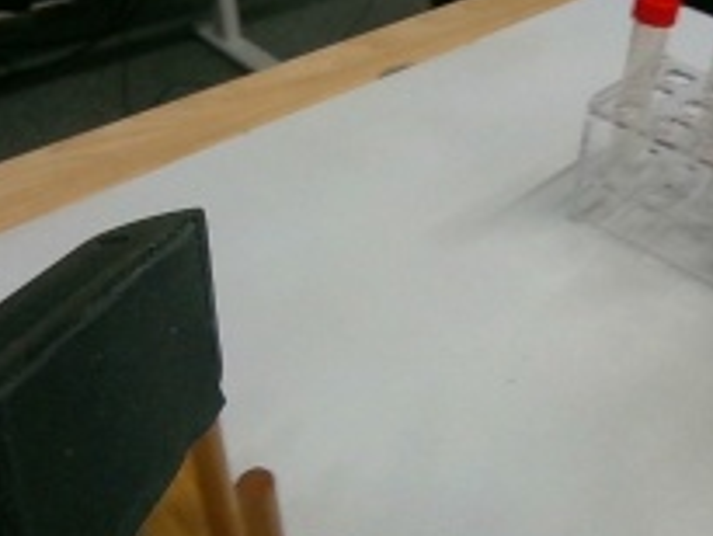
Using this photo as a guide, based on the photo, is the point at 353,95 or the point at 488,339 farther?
the point at 353,95

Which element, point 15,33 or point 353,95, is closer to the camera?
point 353,95

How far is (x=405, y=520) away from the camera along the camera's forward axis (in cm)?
27.5

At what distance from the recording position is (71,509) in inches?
2.86

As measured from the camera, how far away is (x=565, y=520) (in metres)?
0.269

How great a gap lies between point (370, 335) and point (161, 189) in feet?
0.538

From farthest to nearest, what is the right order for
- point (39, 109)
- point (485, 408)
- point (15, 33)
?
point (15, 33), point (39, 109), point (485, 408)

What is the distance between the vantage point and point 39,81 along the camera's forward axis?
1.892 meters

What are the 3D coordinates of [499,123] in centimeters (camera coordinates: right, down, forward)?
(9.3, -9.4, 47.8)

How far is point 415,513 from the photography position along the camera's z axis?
277mm

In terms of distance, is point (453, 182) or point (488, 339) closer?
point (488, 339)

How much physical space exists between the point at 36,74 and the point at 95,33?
0.768 ft

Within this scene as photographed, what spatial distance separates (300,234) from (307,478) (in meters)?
0.145

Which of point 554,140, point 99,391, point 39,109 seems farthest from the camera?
point 39,109

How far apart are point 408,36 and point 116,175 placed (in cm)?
26.9

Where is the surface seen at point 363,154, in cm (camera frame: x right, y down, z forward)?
(0.6, -6.8, 45.8)

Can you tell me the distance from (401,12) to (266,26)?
0.386 metres

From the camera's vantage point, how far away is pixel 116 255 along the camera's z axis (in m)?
0.082

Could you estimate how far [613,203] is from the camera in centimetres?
37.7

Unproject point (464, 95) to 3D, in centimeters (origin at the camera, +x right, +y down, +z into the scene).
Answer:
(7.4, -11.8, 50.9)

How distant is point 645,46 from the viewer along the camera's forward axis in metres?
0.325

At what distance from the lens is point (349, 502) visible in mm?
283
